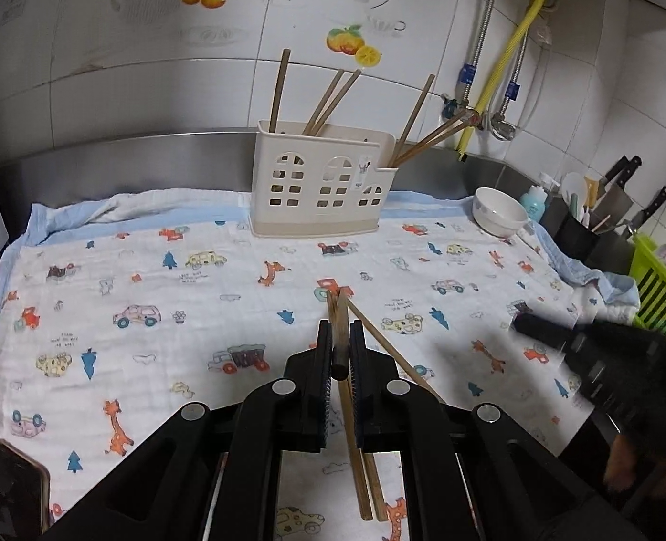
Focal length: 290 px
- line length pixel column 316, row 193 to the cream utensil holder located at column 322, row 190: 9 mm
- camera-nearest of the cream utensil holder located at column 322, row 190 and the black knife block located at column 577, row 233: the cream utensil holder
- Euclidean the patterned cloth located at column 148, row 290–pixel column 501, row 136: 732 mm
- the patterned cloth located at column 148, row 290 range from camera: 273 mm
